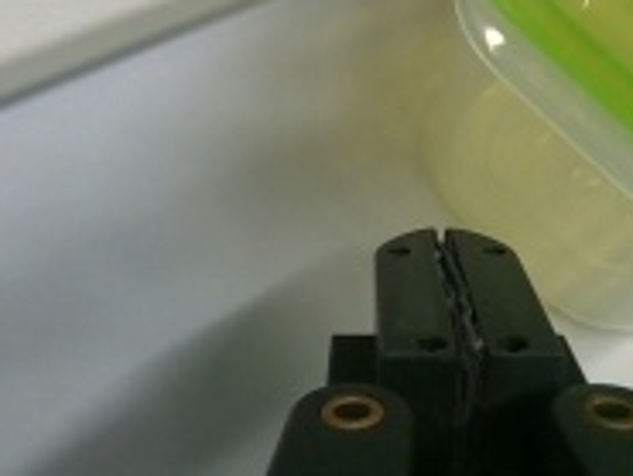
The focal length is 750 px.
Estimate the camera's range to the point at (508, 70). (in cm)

9.4 cm

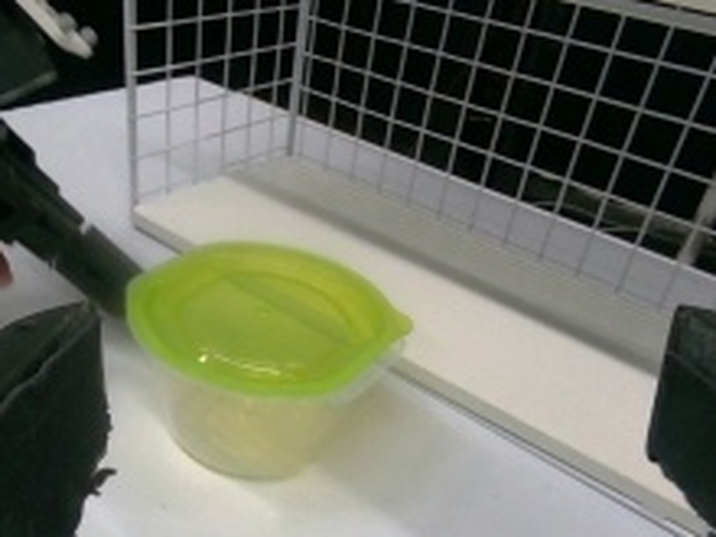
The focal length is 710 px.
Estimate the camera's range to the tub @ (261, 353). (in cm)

26.9 cm

